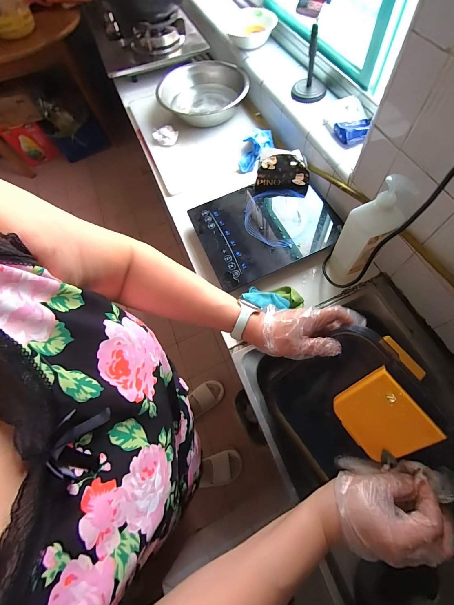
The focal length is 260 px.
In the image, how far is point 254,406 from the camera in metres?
0.603

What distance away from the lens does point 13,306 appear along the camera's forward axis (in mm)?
208

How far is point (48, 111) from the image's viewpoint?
175.6 centimetres

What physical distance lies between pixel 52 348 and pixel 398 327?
0.647m

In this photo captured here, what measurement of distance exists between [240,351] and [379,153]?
1.765 feet

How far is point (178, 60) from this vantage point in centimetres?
101.7

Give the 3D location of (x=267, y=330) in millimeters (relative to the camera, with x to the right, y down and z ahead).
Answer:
(64, 34, 384)

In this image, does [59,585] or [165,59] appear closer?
[59,585]

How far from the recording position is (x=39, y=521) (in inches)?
7.86

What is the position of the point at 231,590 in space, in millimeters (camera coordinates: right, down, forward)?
(9, 279, 300)

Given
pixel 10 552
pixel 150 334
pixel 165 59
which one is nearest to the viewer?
pixel 10 552

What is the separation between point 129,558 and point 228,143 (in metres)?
1.004

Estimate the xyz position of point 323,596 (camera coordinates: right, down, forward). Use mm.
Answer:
(395, 1122, 1142)

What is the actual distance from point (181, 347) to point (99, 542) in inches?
49.25

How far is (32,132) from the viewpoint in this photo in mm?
1796

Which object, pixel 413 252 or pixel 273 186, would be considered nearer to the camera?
pixel 413 252

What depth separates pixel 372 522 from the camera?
28.7cm

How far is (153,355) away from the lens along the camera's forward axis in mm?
328

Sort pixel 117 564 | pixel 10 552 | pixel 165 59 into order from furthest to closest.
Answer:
pixel 165 59 > pixel 117 564 > pixel 10 552

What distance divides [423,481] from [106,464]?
13.05 inches

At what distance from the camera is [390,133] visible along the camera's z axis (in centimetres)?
43.5

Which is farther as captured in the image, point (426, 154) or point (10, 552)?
point (426, 154)

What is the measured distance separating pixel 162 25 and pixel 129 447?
1.433 meters
